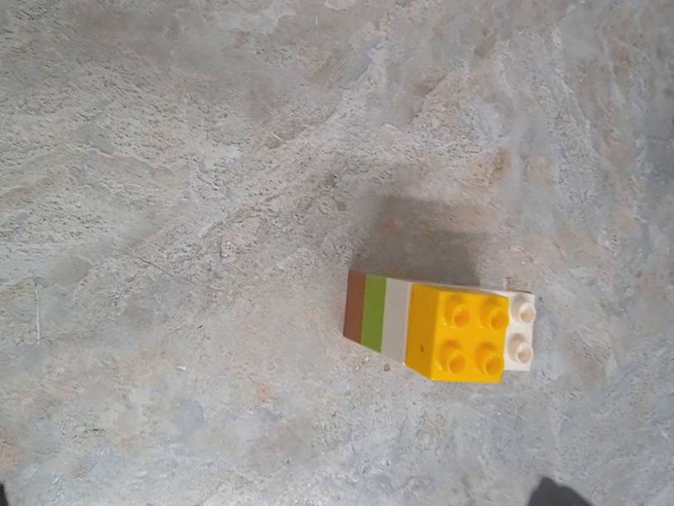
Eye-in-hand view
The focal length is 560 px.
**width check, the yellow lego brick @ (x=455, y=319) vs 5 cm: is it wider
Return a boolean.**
False

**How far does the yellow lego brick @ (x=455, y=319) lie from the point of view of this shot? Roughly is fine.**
20 cm.

